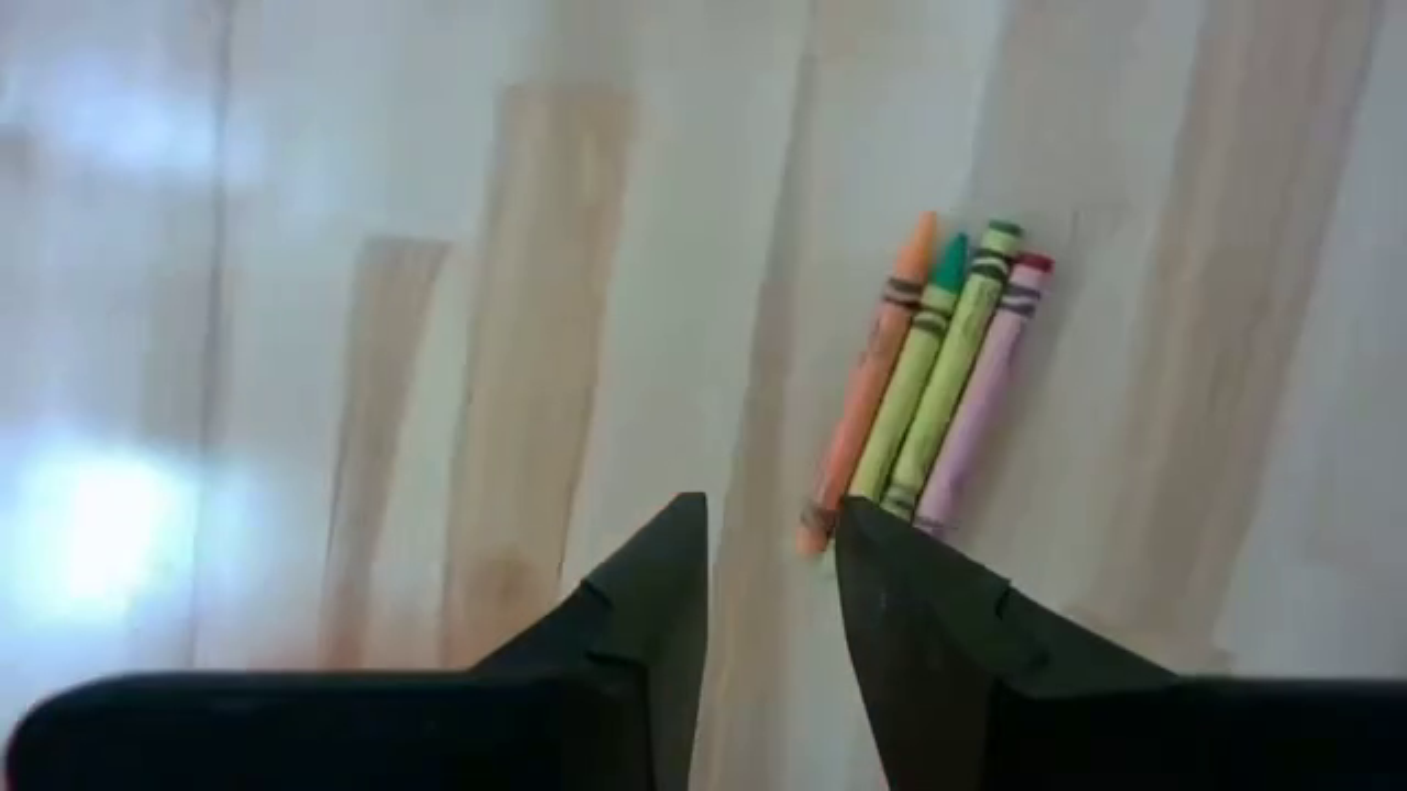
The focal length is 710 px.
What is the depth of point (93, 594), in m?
0.267
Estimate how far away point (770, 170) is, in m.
0.186
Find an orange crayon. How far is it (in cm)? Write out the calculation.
Position in the image: (915, 255)
Edge pixels: (803, 554), (933, 211)
Span in pixels = √((933 − 803)² + (554 − 211)²) = 367 px
Real span ≈ 9.5 cm
Distance from the camera = focal length × real span ÷ span in pixels = 710 × 9.5 ÷ 367 = 18.4 cm
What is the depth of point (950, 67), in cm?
17.2
